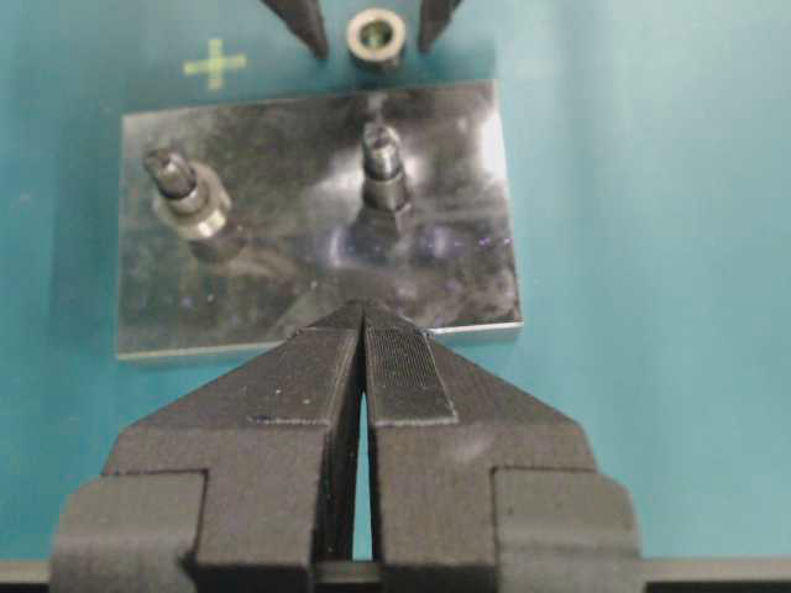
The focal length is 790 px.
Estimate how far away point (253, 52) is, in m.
0.343
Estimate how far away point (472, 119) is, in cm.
30.3
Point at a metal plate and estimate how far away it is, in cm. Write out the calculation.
Location: (287, 157)
Edge pixels: (120, 237), (508, 204)
Size in pixels = sqrt((508 - 120)^2 + (237 - 204)^2) = 389 px
Actual size: about 14.8 cm
Distance from the camera = focal length * actual size / size in pixels = 790 * 14.8 / 389 = 30.1 cm
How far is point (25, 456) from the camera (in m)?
0.303
